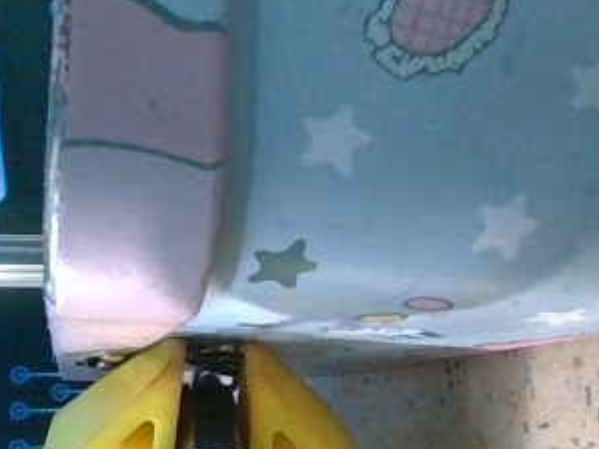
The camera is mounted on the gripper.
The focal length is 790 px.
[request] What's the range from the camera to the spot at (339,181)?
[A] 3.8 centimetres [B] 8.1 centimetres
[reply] [B]
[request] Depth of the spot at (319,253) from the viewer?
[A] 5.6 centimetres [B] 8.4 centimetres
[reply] [B]
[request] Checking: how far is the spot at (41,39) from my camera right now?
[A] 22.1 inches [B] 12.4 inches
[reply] [A]
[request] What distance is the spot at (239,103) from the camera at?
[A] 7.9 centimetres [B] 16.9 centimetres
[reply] [A]
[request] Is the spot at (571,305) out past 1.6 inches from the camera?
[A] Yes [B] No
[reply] [A]
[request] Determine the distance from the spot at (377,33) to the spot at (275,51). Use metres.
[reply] 0.011 metres
